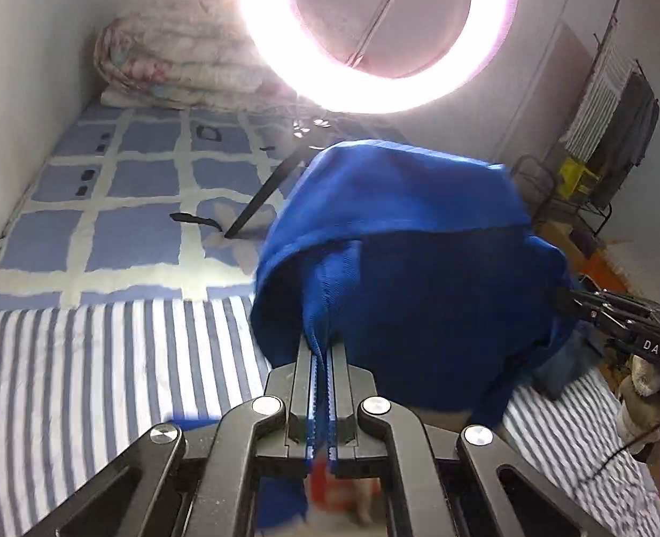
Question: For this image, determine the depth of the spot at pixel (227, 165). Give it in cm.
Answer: 56.6 centimeters

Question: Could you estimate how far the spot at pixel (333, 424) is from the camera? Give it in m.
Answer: 0.073 meters

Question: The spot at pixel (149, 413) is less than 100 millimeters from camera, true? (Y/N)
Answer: N

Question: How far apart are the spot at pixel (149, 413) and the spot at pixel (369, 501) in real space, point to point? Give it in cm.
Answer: 19.9 centimeters

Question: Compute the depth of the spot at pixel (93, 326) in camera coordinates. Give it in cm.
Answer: 25.8 centimeters

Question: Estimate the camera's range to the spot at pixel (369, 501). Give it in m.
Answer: 0.223 meters

